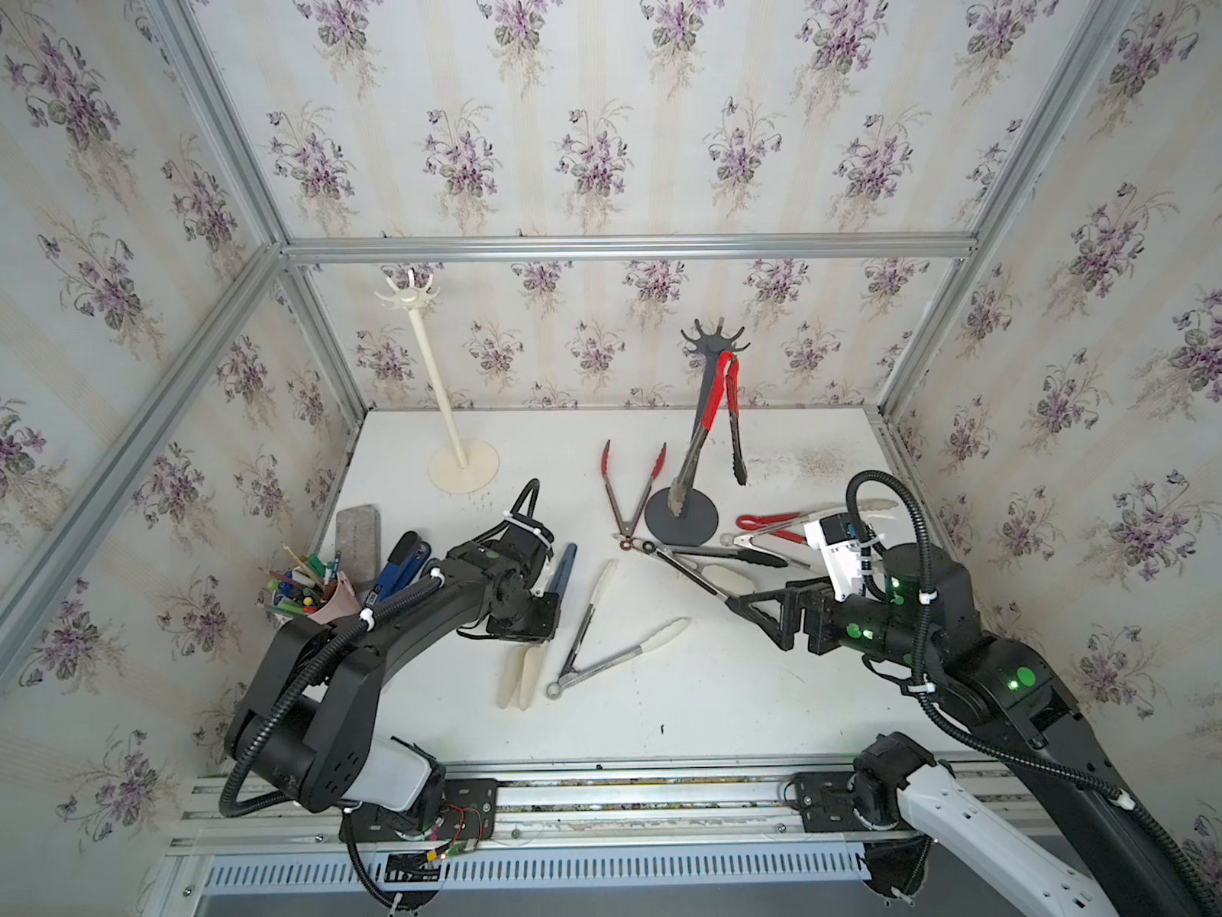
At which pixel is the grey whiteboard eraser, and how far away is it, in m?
(357, 529), 0.996 m
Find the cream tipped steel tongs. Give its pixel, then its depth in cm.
(569, 674), 84.5 cm
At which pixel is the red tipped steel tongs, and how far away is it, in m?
(625, 526), 1.025 m
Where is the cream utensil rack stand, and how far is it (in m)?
(458, 465), 1.121 m
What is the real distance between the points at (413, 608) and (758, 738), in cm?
56.1
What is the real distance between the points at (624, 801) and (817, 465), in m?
0.718
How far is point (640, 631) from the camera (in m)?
0.898
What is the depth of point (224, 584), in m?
0.829
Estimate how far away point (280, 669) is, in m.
0.448
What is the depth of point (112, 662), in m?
0.652
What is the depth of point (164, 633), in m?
0.732
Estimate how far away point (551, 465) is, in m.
1.124
